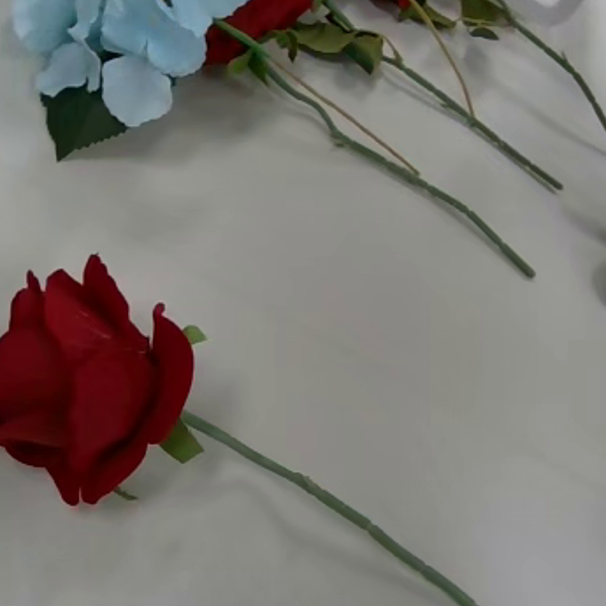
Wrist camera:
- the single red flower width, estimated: 0.07 metres
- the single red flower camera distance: 0.24 metres
